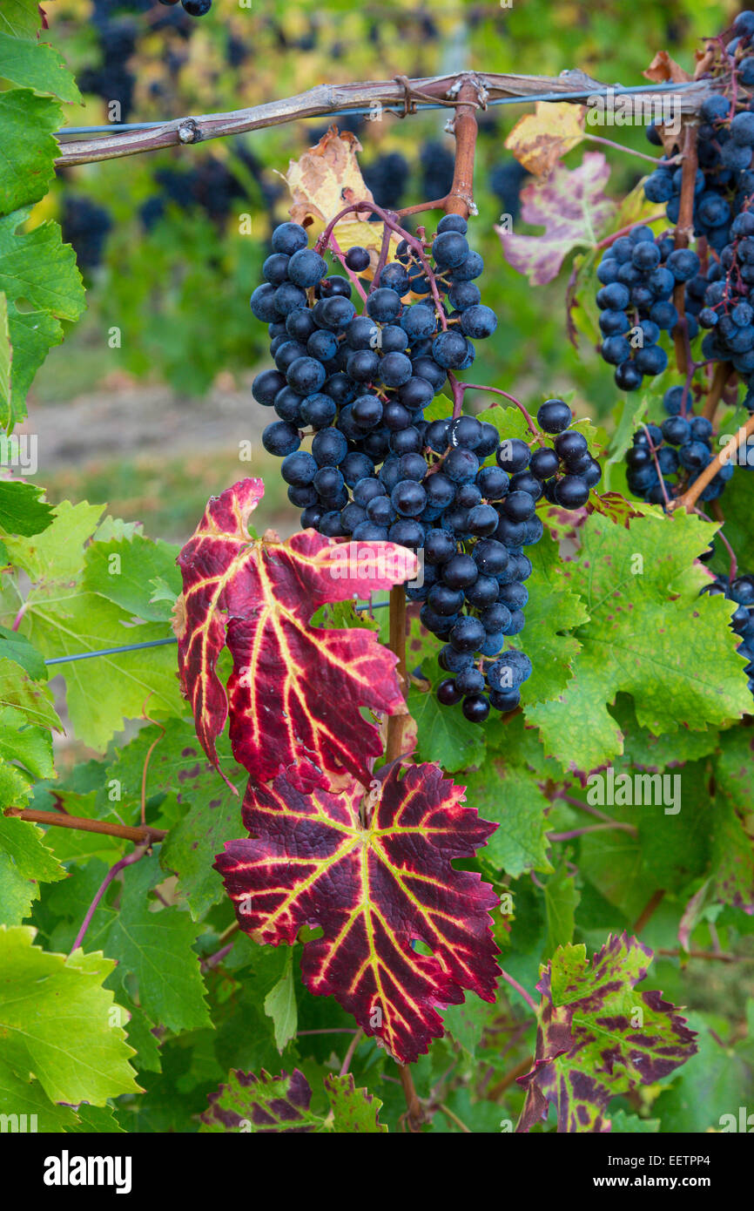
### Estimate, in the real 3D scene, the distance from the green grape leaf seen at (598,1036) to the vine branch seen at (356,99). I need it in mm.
approx. 380mm

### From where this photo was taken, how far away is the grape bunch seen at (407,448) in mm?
approx. 574mm

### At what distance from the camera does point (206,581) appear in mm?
approx. 563mm

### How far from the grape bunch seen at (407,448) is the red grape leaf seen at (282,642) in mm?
approx. 85mm

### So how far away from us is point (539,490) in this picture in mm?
approx. 591mm

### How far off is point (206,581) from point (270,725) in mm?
approx. 56mm

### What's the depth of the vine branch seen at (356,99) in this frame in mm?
approx. 619mm

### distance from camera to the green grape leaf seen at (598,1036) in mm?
approx. 639mm

